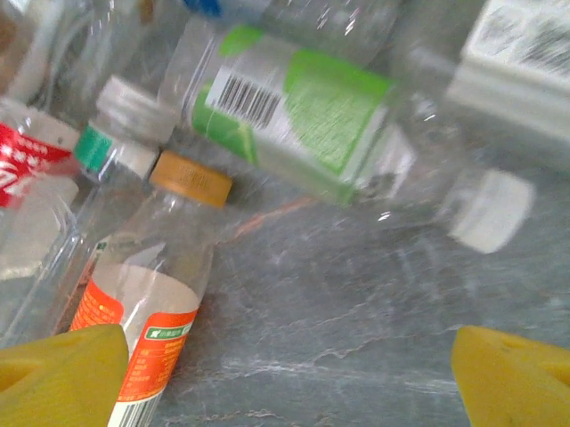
1. Cropping in from just one edge, from which edge, top or bottom, would the green-labelled bottle at (303,116) survive longer than the orange-labelled bottle at (147,330)?
bottom
2. If you cropped rows off the top of the photo one at a time, which of the green-labelled bottle at (303,116) or the orange-labelled bottle at (147,330) would disappear first?
the green-labelled bottle
3. If the arm carries something sideways from the green-labelled bottle at (303,116) to the orange-labelled bottle at (147,330), which direction does it move across the picture, right or left?
left
4. If the orange-labelled bottle at (147,330) were reflected across the gripper in the camera view, which side of the gripper would it end up on, left or right?
right
